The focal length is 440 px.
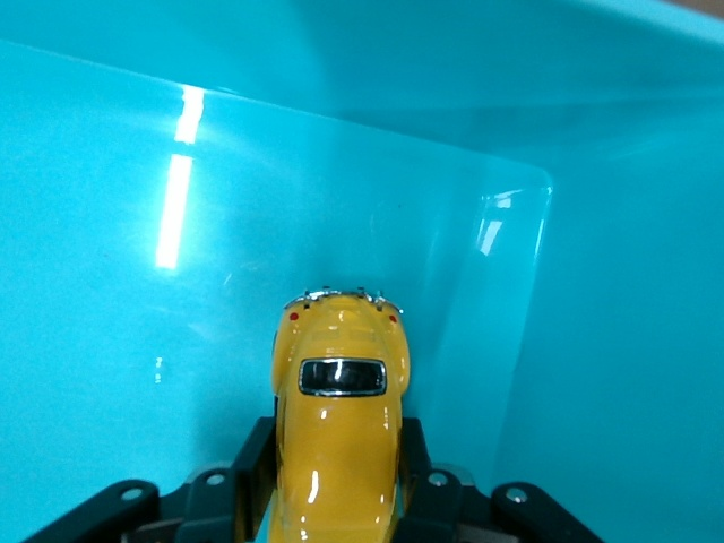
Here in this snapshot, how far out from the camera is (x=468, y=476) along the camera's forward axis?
0.129 meters

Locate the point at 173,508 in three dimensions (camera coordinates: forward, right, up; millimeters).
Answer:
(110, -49, -59)

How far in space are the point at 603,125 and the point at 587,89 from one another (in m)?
0.026

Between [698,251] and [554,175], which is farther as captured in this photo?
[554,175]

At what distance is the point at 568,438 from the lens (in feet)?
0.567

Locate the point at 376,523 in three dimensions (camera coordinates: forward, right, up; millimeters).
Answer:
(129, 3, -73)

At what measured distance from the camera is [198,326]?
17.0 centimetres

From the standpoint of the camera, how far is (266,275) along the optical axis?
175 millimetres

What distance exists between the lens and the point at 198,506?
0.103m

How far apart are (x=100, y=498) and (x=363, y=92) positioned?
0.139 meters

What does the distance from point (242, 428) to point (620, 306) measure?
153 millimetres

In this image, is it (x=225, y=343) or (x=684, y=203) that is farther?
(x=225, y=343)

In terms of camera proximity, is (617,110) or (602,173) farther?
(602,173)

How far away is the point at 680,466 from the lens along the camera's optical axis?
0.132 metres

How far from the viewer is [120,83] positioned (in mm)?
158

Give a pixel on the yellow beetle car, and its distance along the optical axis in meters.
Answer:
(336, 436), 0.129 meters

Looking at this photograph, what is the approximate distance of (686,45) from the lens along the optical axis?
3.77 inches

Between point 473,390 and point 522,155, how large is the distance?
104 millimetres
